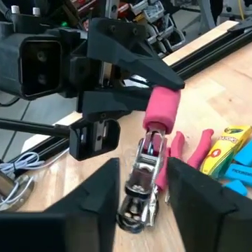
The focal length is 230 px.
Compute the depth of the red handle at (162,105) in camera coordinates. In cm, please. 14.3
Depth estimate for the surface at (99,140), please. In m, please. 0.229
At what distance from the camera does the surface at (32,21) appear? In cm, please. 20.6
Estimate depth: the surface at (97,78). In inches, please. 7.9
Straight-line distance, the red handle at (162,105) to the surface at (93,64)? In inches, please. 3.3
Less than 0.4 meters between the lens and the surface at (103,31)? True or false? True
